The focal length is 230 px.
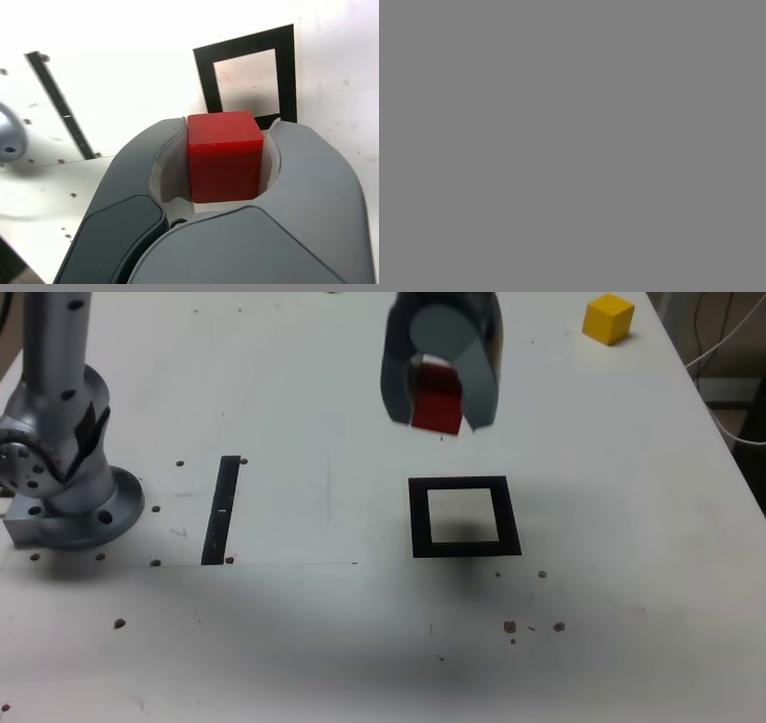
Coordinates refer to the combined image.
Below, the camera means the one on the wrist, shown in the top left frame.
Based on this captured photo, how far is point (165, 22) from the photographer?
0.744 ft

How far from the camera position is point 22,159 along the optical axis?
1.140ft

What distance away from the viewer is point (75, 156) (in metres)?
0.330

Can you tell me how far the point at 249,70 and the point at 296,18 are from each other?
2.38 inches

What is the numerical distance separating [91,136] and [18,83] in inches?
4.17

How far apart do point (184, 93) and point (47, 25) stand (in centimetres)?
16.2

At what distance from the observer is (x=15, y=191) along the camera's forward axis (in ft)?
1.275

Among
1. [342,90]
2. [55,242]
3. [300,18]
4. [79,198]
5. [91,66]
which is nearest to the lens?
[300,18]

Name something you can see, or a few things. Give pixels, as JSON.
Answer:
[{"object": "red cube", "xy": [224, 156]}]

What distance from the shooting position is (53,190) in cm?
37.4

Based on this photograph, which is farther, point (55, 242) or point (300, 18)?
point (55, 242)

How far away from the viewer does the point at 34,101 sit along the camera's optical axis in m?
0.293

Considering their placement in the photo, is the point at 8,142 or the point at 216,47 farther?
the point at 8,142

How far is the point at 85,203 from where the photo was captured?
1.245ft

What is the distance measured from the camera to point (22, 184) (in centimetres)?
37.7

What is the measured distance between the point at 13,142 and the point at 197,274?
35.8 cm

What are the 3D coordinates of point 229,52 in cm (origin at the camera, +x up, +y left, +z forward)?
(9.1, -4.2, 23.3)

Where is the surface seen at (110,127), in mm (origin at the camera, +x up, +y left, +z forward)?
(20, 100, 297)
